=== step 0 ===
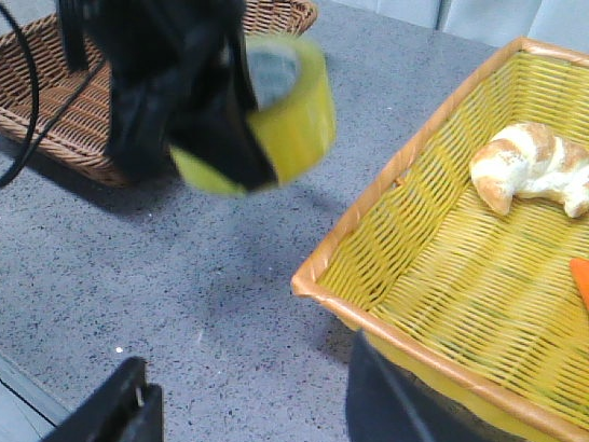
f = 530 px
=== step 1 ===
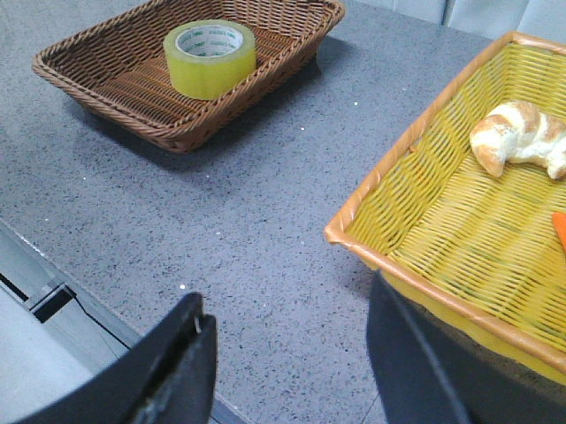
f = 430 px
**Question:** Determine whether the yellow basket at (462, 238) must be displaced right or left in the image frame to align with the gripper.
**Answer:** Left

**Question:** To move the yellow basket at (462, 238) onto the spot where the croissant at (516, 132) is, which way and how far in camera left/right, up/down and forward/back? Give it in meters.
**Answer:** 0.067 m to the right / 0.100 m up / 0.038 m forward

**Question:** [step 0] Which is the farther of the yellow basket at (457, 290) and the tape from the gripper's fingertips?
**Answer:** The yellow basket

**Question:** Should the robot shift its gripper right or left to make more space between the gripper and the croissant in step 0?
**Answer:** Left

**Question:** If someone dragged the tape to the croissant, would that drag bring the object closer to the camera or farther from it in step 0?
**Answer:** Farther

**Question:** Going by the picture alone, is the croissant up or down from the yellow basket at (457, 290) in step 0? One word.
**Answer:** Up

